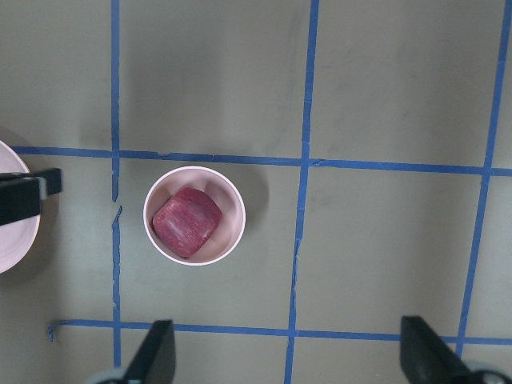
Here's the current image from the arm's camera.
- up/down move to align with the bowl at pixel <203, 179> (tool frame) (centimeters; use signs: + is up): 4
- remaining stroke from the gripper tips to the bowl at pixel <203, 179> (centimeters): 32
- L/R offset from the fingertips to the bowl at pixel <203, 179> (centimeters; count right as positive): -8
